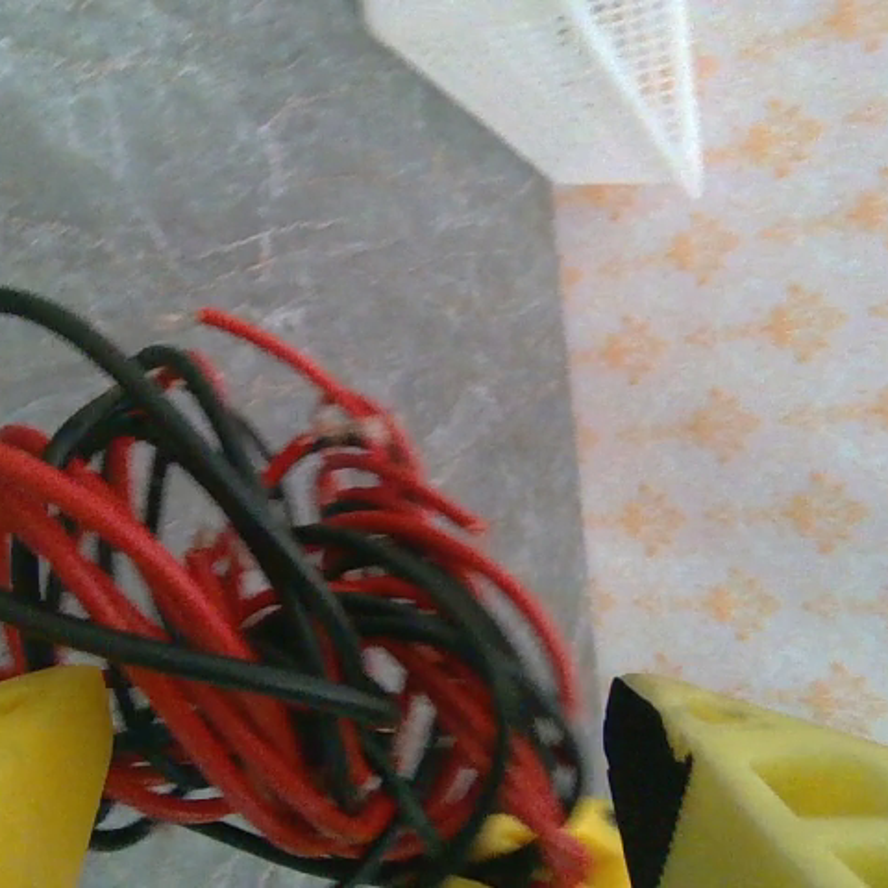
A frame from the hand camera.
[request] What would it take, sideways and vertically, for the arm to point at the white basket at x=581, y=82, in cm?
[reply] Right: 10.8cm, up: 7.8cm
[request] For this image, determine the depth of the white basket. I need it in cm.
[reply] Roughly 35.2cm
